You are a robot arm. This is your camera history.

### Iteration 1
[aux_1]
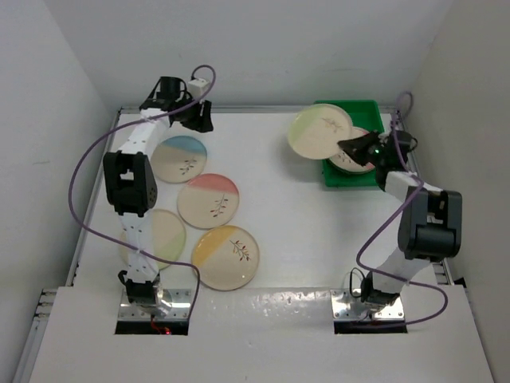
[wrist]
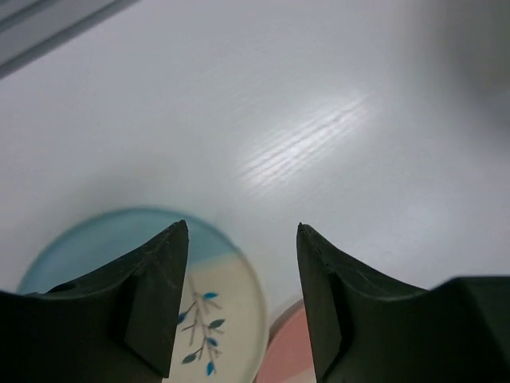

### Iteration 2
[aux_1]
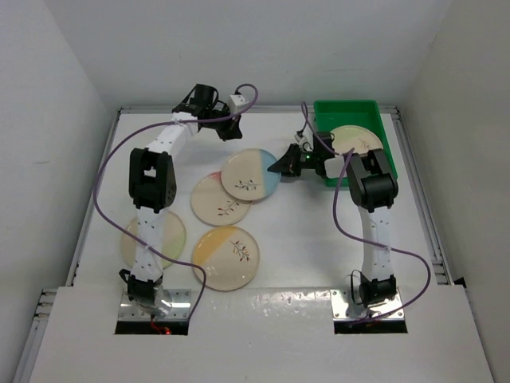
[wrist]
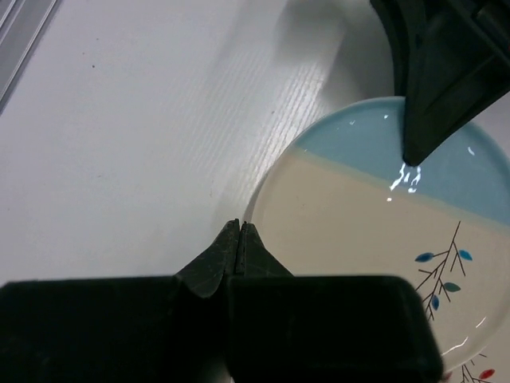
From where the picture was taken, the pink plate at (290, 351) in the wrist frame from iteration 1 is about 11.1 in away.
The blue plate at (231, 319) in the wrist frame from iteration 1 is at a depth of 10.7 in.
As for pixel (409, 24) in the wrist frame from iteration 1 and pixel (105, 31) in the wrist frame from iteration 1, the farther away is pixel (409, 24) in the wrist frame from iteration 1.
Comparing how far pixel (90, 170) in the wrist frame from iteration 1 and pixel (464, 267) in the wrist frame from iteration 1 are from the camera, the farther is pixel (464, 267) in the wrist frame from iteration 1.
